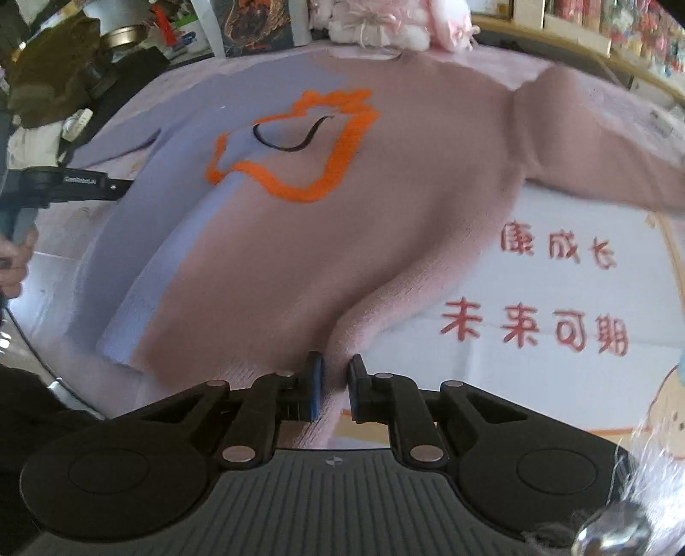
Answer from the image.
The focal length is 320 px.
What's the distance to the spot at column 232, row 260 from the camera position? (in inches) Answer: The estimated depth of the spot at column 232, row 260 from the camera is 7.2 in.
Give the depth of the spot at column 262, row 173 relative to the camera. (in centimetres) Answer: The depth of the spot at column 262, row 173 is 22.8 cm.
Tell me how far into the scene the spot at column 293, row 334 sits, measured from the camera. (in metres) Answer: The z-distance from the camera to the spot at column 293, row 334 is 0.155 m.
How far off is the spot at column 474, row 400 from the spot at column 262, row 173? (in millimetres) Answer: Taking depth into account, the spot at column 262, row 173 and the spot at column 474, row 400 are 211 mm apart.
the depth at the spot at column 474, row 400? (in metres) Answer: The camera is separated from the spot at column 474, row 400 by 0.077 m.
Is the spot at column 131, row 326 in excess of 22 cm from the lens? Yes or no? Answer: No
